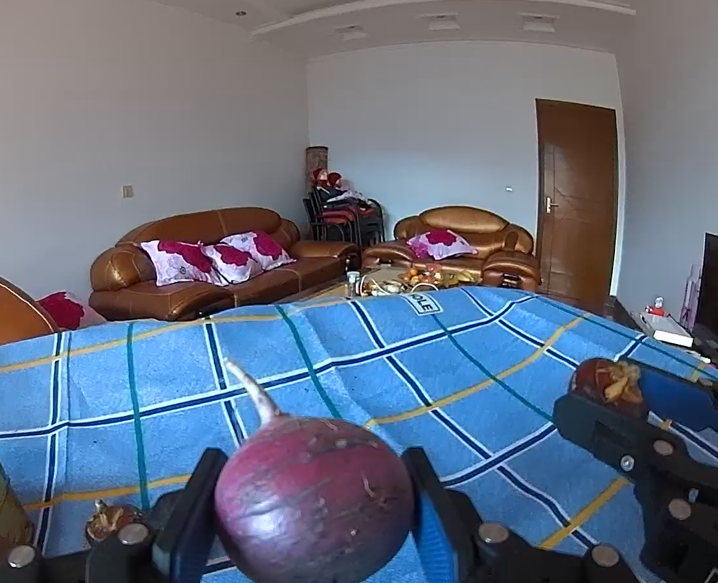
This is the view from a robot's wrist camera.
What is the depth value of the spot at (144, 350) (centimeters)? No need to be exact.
31 cm

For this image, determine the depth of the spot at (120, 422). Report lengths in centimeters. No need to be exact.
26 cm

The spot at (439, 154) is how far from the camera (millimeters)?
4029 mm

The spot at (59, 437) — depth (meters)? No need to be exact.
0.23 m

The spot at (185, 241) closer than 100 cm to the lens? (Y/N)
N

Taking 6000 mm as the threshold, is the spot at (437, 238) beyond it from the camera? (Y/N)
N

